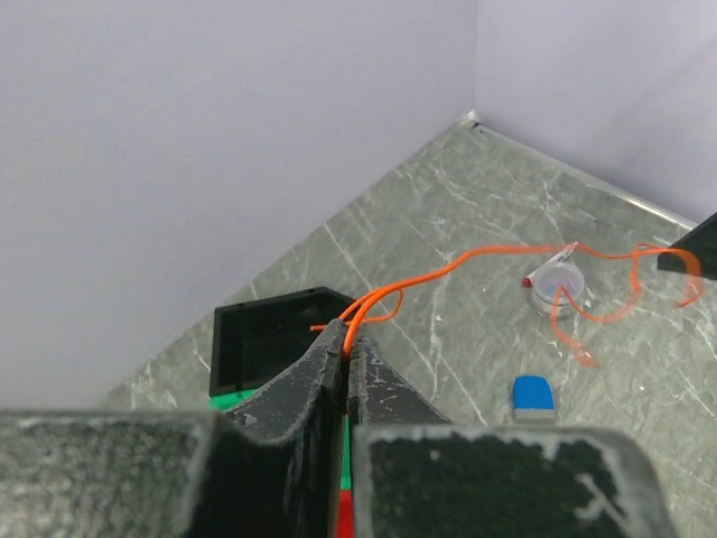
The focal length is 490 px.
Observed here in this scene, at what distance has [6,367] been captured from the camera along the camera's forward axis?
0.545m

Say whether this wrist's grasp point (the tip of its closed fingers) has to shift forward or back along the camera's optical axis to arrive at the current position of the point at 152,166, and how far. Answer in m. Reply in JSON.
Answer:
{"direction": "forward", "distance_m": 0.394}

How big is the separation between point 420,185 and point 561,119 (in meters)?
0.255

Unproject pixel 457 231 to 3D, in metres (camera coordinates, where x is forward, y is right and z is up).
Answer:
(0.731, 0.151, 0.057)

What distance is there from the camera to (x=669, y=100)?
63.6cm

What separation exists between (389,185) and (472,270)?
0.731 feet

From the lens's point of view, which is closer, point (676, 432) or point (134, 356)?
point (676, 432)

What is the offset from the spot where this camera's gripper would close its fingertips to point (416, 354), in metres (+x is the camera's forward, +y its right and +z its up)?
(0.468, 0.077, -0.091)

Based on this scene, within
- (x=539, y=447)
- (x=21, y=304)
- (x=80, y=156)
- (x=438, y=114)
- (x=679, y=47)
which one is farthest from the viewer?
(x=438, y=114)

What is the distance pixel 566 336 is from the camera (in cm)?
60.0

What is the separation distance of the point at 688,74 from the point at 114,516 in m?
0.761

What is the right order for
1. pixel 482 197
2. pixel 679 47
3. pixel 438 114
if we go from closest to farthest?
pixel 679 47 → pixel 482 197 → pixel 438 114

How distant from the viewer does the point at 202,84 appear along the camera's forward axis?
21.01 inches

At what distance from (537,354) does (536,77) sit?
45.6 centimetres

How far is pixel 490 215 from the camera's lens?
29.14 inches

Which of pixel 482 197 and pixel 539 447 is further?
pixel 482 197

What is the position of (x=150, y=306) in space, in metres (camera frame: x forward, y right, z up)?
(0.638, -0.271, -0.049)

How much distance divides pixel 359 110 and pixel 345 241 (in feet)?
0.642

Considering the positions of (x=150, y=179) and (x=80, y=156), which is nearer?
(x=80, y=156)

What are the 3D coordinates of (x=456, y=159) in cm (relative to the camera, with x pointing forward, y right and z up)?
(82.9, 16.9, 18.8)

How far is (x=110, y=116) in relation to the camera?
0.487 metres

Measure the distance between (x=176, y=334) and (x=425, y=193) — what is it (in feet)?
1.436

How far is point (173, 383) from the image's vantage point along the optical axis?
0.646m

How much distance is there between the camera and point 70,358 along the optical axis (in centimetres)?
59.4

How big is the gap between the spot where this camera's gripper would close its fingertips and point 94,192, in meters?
0.469

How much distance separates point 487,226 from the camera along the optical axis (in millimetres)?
728

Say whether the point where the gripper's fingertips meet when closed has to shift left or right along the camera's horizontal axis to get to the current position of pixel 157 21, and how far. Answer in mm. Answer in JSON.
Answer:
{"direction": "left", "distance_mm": 192}
